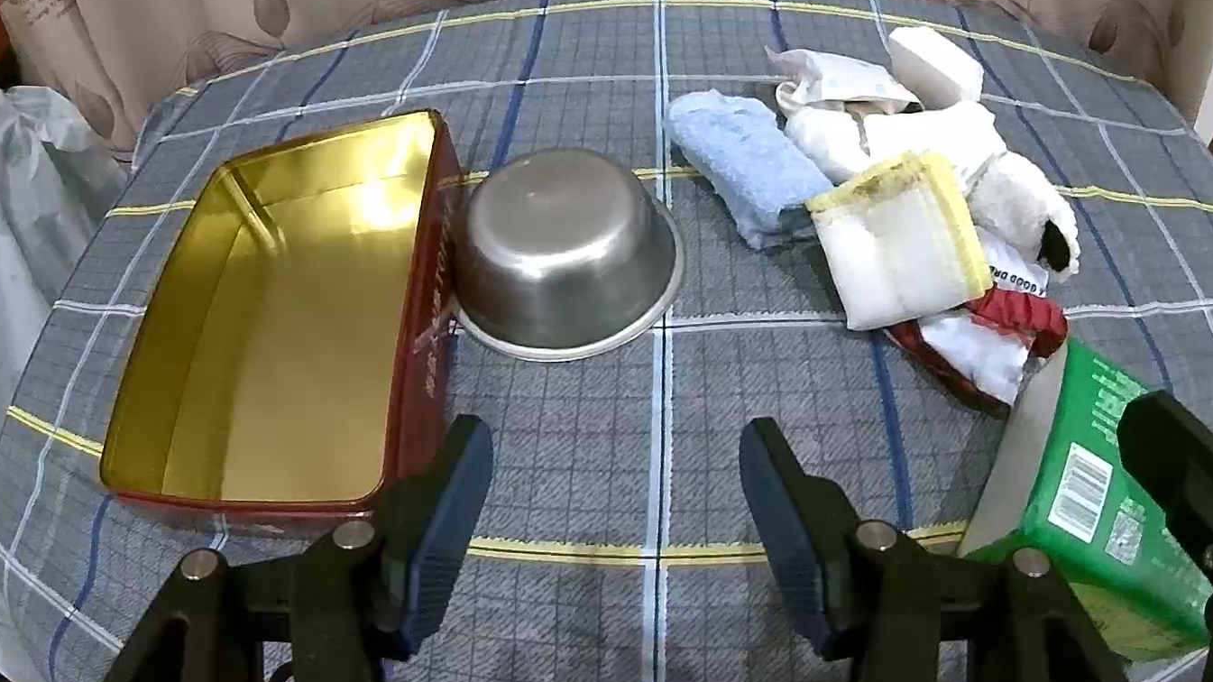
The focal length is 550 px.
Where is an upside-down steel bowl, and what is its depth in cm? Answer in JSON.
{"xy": [565, 251], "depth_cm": 24.4}
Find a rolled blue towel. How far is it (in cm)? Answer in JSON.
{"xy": [746, 161], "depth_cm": 28.3}
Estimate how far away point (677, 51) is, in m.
0.420
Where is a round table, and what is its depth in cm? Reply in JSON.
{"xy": [660, 377], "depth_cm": 24.4}
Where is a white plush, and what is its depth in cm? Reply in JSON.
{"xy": [1012, 188], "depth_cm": 24.5}
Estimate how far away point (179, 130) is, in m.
0.442
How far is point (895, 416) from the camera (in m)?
0.220
